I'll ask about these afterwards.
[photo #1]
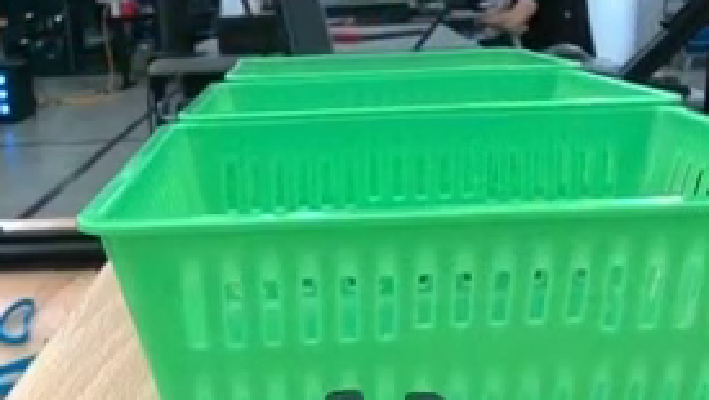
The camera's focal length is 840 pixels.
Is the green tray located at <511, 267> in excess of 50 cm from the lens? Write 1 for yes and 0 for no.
0
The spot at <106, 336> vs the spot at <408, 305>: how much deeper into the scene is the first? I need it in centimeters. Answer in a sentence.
The spot at <106, 336> sits 13 cm further back.
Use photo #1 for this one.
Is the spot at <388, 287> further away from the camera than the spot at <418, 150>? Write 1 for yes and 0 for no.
0
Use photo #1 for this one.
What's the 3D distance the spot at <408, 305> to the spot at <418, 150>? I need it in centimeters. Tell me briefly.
Just about 15 cm.
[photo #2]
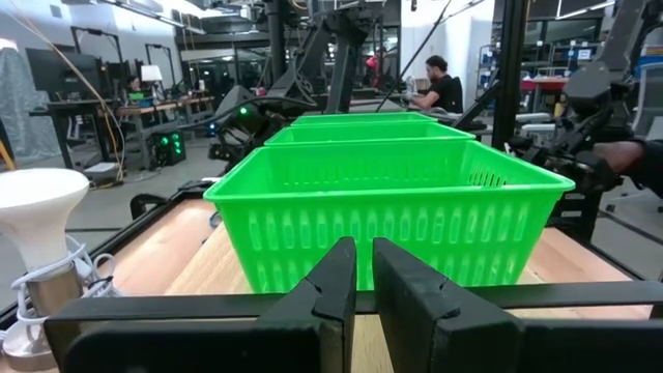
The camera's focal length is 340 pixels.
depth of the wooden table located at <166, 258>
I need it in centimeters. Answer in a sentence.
It's roughly 49 cm from the lens.
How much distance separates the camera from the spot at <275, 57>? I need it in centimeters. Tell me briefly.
Depth: 116 cm.
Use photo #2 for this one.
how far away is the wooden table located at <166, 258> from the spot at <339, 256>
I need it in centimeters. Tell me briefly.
48 cm
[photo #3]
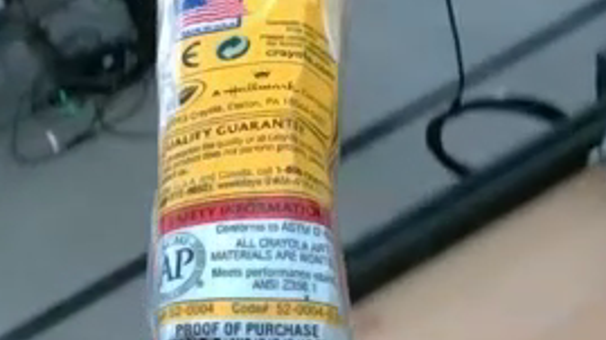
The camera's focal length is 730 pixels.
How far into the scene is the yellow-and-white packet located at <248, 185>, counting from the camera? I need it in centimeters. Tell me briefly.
11 cm from the camera.
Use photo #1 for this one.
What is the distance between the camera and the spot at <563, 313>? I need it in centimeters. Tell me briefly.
Maybe 23 cm.
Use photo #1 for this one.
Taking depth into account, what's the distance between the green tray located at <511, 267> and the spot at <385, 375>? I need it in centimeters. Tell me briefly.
Around 5 cm.
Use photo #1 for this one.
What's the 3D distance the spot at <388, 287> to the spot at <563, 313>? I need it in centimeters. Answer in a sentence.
I get 5 cm.
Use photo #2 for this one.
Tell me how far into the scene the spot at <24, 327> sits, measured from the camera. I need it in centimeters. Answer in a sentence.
Its depth is about 32 cm.
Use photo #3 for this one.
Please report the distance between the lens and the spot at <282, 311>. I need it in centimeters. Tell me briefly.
Maybe 9 cm.
